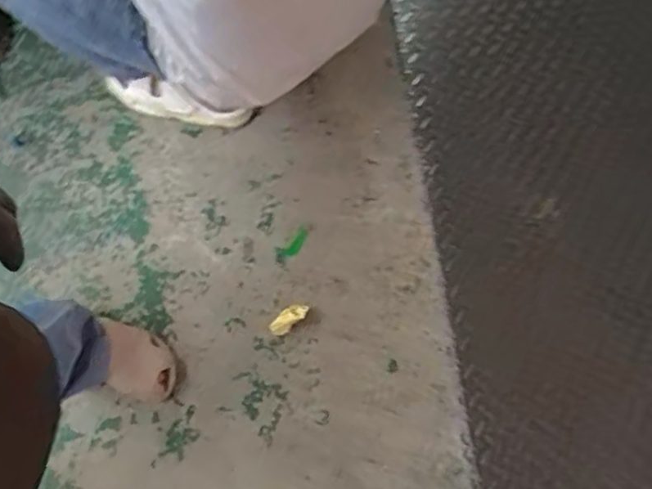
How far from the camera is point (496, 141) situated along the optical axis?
119.9 centimetres

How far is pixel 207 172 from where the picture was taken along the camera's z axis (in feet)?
3.705

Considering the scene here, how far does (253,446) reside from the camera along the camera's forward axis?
1018 millimetres

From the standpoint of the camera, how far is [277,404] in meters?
1.034

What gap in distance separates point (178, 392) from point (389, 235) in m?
0.448

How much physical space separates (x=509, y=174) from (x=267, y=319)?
542 millimetres

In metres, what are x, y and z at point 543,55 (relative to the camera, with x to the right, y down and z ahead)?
(0.381, -0.333, 1.118)

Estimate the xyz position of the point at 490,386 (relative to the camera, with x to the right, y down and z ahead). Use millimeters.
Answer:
(272, 236, 1052)

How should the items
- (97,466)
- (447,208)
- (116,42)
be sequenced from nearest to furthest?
(116,42)
(97,466)
(447,208)

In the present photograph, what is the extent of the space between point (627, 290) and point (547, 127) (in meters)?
0.327

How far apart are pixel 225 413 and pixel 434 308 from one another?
39.4 centimetres

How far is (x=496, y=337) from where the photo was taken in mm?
1066

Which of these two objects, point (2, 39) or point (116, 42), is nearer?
point (116, 42)

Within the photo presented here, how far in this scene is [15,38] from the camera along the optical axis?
114.1cm

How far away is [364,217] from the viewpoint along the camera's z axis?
1104mm

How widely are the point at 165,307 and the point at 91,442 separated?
9.70 inches

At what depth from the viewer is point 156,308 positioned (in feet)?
3.475

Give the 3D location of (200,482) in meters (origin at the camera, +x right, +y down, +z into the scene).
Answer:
(-0.202, 0.384, 0.998)

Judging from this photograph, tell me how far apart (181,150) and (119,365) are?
41.3 cm

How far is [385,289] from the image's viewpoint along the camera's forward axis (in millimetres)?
1082

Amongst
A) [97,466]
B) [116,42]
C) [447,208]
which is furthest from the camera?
[447,208]

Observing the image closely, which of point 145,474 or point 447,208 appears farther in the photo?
point 447,208

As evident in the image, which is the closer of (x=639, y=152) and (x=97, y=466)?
(x=97, y=466)
